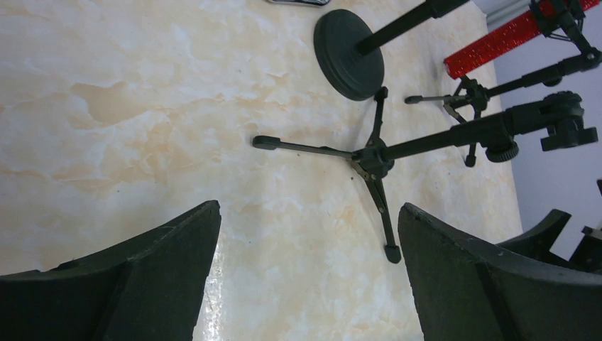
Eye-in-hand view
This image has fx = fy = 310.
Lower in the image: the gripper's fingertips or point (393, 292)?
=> Point (393, 292).
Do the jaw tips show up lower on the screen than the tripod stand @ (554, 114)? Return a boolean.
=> True.
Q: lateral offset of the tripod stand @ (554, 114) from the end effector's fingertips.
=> Right by 6.4 in.
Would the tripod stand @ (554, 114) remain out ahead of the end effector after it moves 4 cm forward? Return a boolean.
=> True
